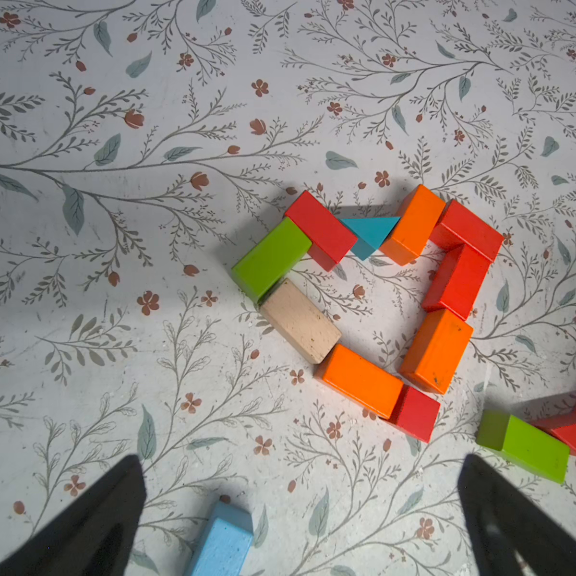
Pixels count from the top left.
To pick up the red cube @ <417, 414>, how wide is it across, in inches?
Close to 1.3 inches.
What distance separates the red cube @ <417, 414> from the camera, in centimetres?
The depth is 24.5 centimetres.
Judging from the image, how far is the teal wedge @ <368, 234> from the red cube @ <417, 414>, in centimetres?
My estimate is 13.8 centimetres.
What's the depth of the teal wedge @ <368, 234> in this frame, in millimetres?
Maybe 271 millimetres.
